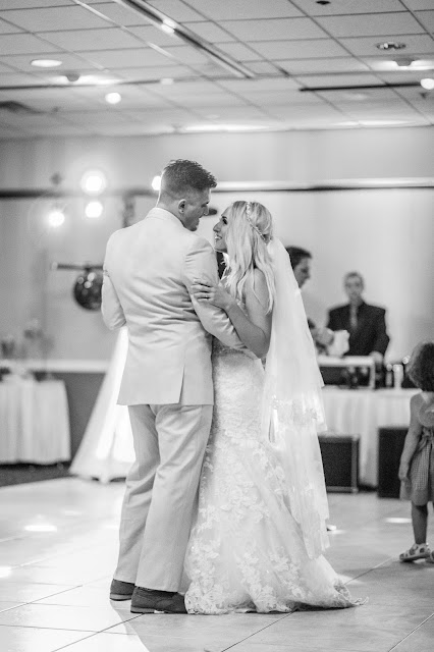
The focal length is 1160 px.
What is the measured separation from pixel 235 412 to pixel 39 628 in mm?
1041

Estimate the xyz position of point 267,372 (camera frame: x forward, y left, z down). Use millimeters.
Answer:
(4320, -187, 172)

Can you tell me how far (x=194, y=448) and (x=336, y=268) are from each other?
689 cm

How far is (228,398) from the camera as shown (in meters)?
4.30

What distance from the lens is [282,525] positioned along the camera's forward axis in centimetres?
422

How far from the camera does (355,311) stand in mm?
10016

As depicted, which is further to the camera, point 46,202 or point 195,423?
point 46,202

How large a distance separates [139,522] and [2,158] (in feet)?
25.8

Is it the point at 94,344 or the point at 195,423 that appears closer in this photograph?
the point at 195,423

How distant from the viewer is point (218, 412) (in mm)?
4309

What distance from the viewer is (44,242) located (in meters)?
11.6

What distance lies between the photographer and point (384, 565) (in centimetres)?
537

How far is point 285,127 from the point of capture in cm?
1064

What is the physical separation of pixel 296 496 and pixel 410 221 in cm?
679

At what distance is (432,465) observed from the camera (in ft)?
18.1

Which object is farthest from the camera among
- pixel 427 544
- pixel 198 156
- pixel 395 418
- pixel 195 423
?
pixel 198 156

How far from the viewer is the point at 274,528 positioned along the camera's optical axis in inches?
166

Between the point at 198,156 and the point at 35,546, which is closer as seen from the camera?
the point at 35,546

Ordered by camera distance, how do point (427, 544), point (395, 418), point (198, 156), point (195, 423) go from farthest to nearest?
point (198, 156) → point (395, 418) → point (427, 544) → point (195, 423)

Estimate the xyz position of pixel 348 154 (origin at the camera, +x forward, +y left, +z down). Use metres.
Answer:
(10.58, -1.20, -1.56)

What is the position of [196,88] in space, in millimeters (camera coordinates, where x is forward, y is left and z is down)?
(9031, 162, -1847)

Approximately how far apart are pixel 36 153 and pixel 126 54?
3625 mm

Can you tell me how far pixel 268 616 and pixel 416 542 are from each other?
162 cm
